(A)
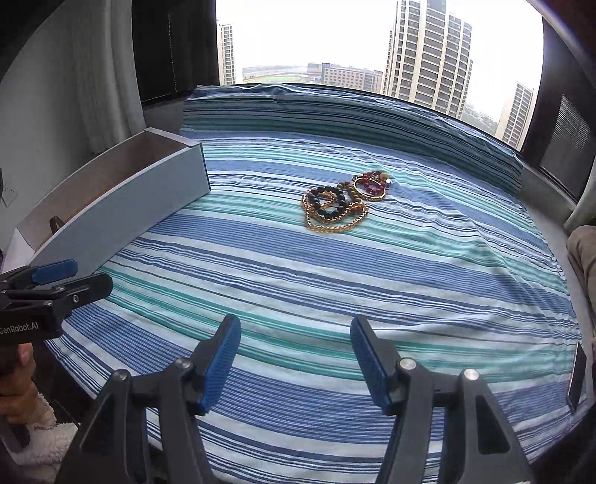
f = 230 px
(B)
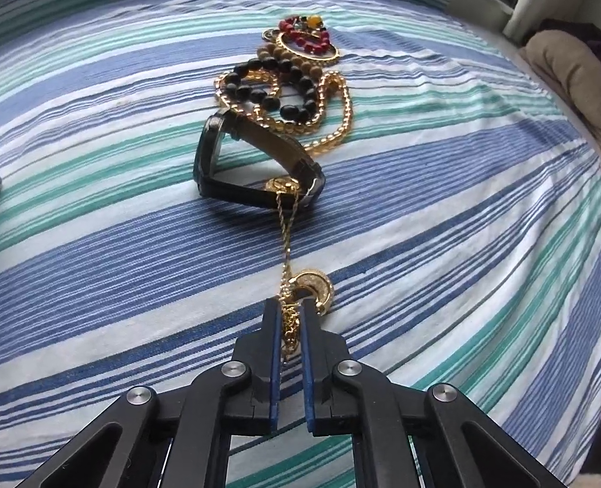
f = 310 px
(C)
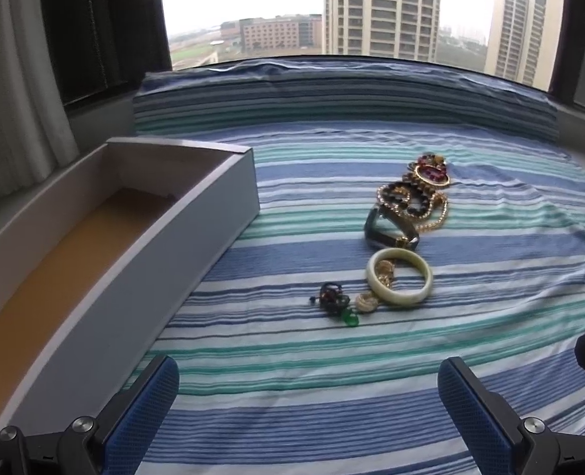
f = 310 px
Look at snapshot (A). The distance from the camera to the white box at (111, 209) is 10 inches.
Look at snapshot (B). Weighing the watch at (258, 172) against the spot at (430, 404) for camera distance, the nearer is the spot at (430, 404).
